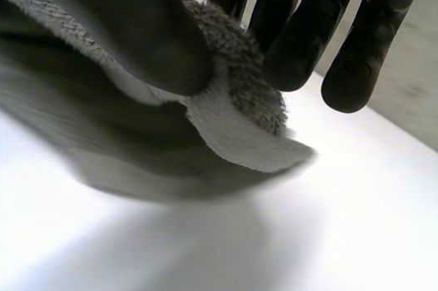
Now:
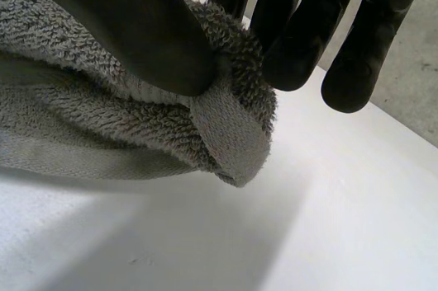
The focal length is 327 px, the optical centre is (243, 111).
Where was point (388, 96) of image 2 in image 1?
out of view
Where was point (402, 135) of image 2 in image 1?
out of view
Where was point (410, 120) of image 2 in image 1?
out of view
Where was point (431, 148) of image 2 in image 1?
out of view
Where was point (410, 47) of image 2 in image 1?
out of view
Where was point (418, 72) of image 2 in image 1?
out of view
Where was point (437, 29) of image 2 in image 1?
out of view
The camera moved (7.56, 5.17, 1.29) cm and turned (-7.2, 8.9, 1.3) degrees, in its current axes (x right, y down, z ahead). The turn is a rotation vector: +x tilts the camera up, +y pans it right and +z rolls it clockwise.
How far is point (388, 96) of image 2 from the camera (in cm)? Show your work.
Same point in image 1: out of view, so can't triangulate
Estimated depth ≈ 60.3 cm
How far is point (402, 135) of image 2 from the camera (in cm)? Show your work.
Same point in image 1: out of view, so can't triangulate
Estimated depth ≈ 53.9 cm
